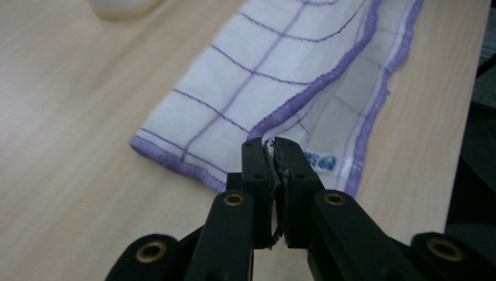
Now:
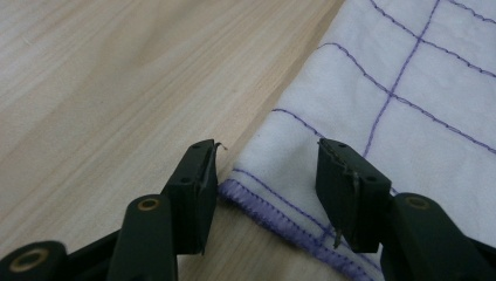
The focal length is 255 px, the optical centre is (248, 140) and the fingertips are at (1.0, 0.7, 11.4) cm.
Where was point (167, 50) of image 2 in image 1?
[115, 76]
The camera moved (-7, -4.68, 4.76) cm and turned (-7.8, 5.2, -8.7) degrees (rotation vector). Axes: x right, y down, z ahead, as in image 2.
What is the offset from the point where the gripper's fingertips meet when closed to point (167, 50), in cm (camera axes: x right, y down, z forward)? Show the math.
Match in image 1: (115, 76)
Lens distortion: small
Corrected for the turn = (115, 76) rotated by (7.8, -5.2, 8.7) degrees = (91, 9)
Disparity in x = 91 − 167 = -76 px
Pixels from centre = 91 − 248 = -157 px
Depth = (focal length × move right − pixels from centre × move ahead) ÷ disparity = (255 × (-7) − (-157) × 4.76) ÷ (-76) = (-1785 − (-747.32)) ÷ (-76) = -1037.68 ÷ (-76) = 13.7 cm
Right of the camera = (x − centre x) × depth ÷ focal length = (167 − 248) × 13.7 ÷ 255 = -4.4 cm
Down from the camera = (y − centre y) × depth ÷ focal length = (50 − 140) × 13.7 ÷ 255 = -4.8 cm
Offset = (right, down, depth) − fingertips = (-4.4, -4.8, 13.7) − (1.0, 0.7, 11.4) = (-5.4, -5.5, 2.3) cm
Would the fingertips close on that exact spot? no
